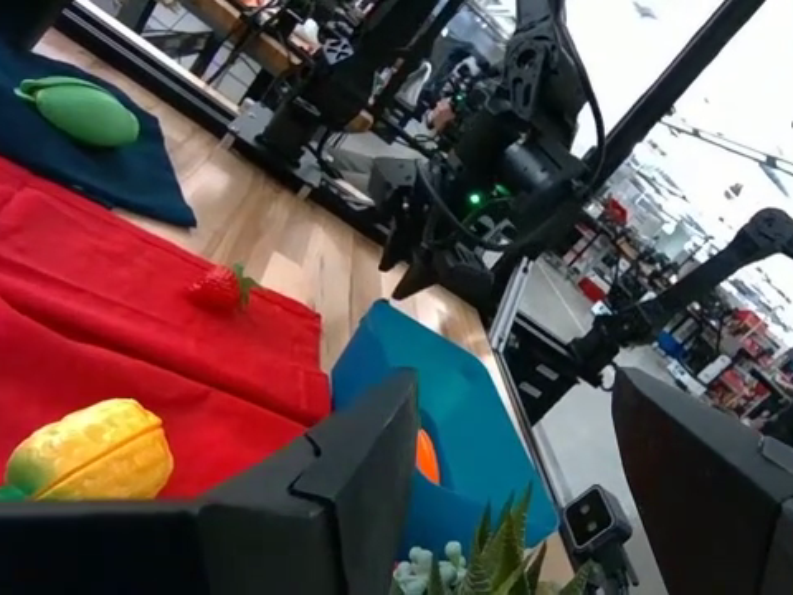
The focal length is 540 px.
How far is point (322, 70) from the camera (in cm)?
62.8
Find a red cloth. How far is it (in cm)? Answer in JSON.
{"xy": [80, 331], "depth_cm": 28.6}
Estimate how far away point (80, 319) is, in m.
0.289
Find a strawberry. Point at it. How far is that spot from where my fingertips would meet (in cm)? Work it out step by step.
Where the fingertips would meet: pixel (526, 396), depth ≈ 11.0 cm
Strawberry: pixel (218, 291), depth ≈ 38.6 cm
Ahead = object depth − fingertip depth = 38.6 − 11.0 = 27.6 cm
Right of the fingertips ≈ -19.7 cm
Down from the fingertips ≈ -2.7 cm
Straight-line distance = √(ahead² + right² + down²) = √(27.6² + (-19.7)² + (-2.7)²) = 34.0 cm
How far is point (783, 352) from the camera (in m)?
3.922
